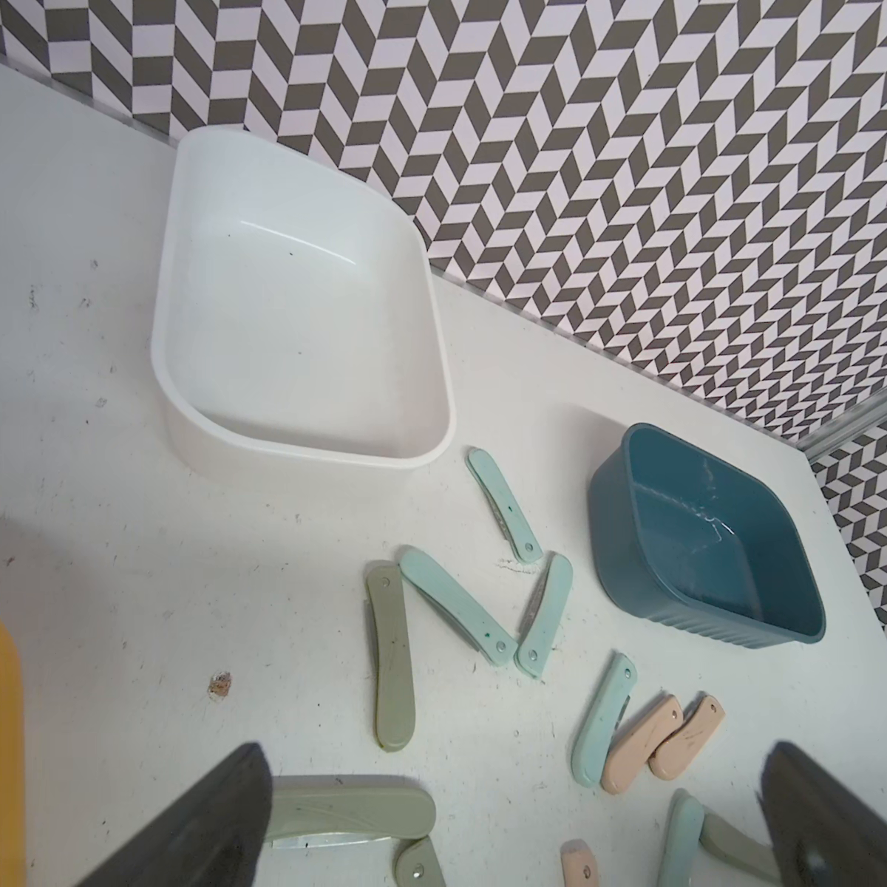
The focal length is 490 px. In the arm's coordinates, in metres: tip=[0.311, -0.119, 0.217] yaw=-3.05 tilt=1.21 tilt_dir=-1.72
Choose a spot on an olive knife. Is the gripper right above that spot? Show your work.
Olive knife: pixel (349, 814)
Where the gripper would land: (263, 834)
Offset right in the picture ~ 0.037 m
Offset up in the picture ~ 0.009 m
Picture right, in the arm's axes = (cos(yaw), sin(yaw)) = (cos(-3.05), sin(-3.05)) = (-0.996, -0.091)
Picture up, in the arm's axes = (-sin(yaw), cos(yaw)) = (0.091, -0.996)
Move = offset right * picture right + offset up * picture up = 0.037 * (-0.996, -0.091) + 0.009 * (0.091, -0.996) = (-0.036, -0.012) m
New position = tip + move = (0.311, -0.119) + (-0.036, -0.012) = (0.275, -0.131) m
Length of the move = sqrt((-0.036)**2 + (-0.012)**2) = 0.038 m
Lined up (within 0.02 m)? 0.038 >= 0.02, so no
